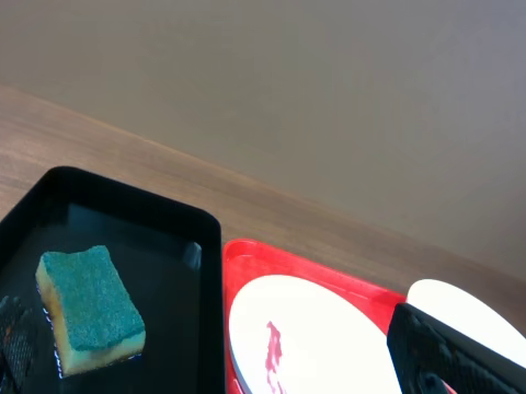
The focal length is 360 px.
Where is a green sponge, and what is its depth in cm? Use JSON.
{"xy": [93, 313], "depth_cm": 24.8}
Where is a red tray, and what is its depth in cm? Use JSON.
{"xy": [253, 261], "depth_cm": 42.2}
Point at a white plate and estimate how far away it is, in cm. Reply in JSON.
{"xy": [436, 297], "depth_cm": 46.1}
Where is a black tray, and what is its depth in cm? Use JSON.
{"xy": [81, 211], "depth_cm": 38.0}
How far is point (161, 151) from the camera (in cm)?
58.4
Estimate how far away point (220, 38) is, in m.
0.525
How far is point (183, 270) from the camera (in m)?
0.364
